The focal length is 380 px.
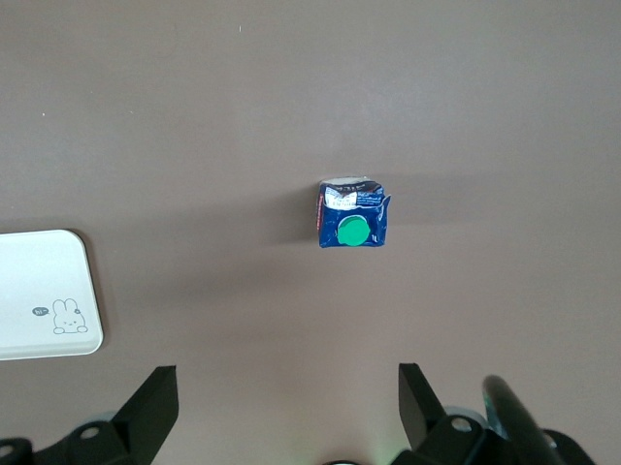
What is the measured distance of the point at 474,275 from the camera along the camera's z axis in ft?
1.99

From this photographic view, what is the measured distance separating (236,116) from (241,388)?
18.13 inches

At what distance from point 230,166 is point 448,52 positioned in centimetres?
36.0

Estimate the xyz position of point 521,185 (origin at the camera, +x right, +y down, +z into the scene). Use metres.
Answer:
(0.322, -0.075, 0.575)

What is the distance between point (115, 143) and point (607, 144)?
74.6 centimetres

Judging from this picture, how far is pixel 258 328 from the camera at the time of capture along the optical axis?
0.63 meters

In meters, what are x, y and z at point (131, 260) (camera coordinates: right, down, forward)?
(-0.297, 0.043, 0.612)

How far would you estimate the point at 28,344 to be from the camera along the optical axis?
0.64 m

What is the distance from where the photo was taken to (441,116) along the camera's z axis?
0.56 m

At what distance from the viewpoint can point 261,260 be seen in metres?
0.61

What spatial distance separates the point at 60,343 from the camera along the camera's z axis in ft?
2.11

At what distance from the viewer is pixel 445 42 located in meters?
0.53

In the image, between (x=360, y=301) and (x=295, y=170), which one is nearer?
(x=295, y=170)

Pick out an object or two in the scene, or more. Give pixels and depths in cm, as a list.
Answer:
- milk (351,216): 38.7 cm

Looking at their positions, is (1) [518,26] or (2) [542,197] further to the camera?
(2) [542,197]

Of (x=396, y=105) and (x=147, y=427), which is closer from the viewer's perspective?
(x=147, y=427)

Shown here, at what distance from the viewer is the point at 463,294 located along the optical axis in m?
0.61

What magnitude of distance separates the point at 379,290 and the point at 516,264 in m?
0.22
